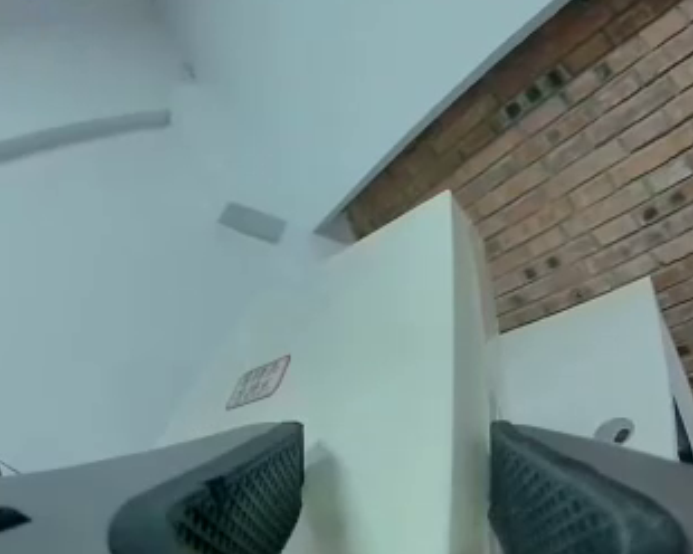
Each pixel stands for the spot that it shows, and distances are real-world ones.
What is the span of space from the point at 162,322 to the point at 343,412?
1.065 meters

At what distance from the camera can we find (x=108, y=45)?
1.281 meters

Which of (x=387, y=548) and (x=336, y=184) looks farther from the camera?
(x=336, y=184)

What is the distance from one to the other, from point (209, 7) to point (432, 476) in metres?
1.743

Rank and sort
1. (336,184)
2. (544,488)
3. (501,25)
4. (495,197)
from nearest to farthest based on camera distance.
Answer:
(544,488)
(501,25)
(495,197)
(336,184)

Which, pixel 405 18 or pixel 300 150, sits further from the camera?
pixel 300 150

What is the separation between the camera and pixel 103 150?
44.40 inches

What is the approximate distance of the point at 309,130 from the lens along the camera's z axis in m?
1.109

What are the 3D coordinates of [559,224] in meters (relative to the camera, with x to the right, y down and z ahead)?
(0.566, -0.136, 0.786)

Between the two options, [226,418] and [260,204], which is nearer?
[226,418]

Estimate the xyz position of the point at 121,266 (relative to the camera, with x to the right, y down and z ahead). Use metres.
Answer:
(-0.735, -0.024, 1.017)

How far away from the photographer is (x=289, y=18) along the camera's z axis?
3.093 feet

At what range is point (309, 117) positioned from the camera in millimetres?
1081

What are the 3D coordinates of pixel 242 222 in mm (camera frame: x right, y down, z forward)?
(-394, -203, 1251)

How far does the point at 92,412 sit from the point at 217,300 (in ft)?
1.669

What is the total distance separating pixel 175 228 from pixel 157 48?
1.053 metres

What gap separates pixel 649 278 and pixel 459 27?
80.7 centimetres

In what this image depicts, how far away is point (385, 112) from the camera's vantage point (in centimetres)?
90.4

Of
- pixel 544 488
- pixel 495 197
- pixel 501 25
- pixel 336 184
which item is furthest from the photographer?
pixel 336 184

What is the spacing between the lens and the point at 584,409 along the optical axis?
603 millimetres

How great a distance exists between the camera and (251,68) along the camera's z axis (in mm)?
1150

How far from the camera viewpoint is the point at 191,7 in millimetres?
1255

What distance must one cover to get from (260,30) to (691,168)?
138.9 centimetres
